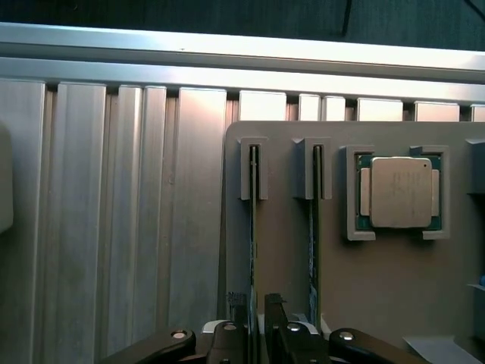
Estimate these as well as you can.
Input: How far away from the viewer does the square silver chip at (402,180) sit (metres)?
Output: 0.178m
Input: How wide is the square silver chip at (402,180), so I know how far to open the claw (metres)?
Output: 0.038m
